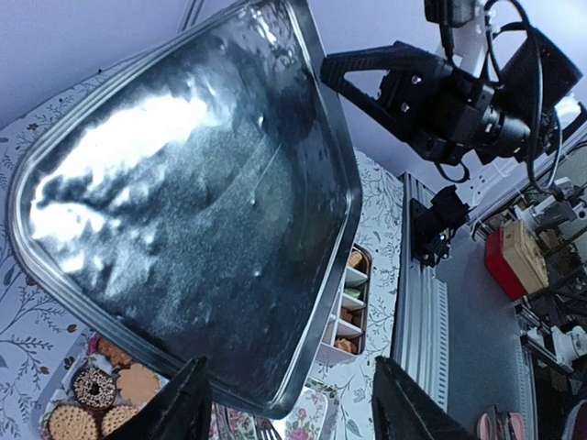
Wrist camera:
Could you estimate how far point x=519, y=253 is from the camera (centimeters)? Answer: 72 centimeters
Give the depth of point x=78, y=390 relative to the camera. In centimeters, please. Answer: 22 centimeters
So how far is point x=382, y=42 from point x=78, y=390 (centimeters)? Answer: 82 centimeters
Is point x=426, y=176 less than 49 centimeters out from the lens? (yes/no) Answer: No
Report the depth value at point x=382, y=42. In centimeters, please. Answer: 63 centimeters
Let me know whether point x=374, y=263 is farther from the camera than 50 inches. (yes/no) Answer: No
